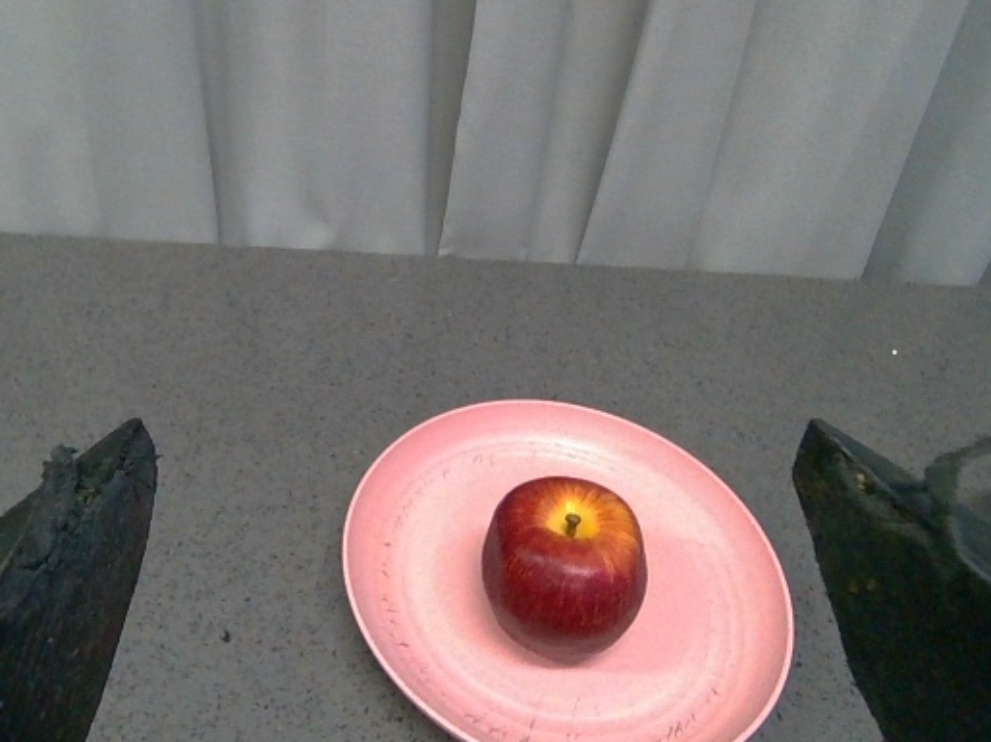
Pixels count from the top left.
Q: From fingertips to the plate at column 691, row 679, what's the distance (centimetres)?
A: 33.8 centimetres
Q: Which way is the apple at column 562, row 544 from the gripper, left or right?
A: right
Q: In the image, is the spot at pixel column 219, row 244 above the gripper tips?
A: yes
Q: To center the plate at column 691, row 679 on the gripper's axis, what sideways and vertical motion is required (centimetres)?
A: 13.2 centimetres right and 27.4 centimetres down
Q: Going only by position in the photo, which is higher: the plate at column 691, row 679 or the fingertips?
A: the fingertips
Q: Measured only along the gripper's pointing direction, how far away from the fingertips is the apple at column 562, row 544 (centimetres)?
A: 16.4 centimetres
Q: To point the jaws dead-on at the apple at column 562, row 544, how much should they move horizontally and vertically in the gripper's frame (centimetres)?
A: 6.4 centimetres right and 19.7 centimetres down
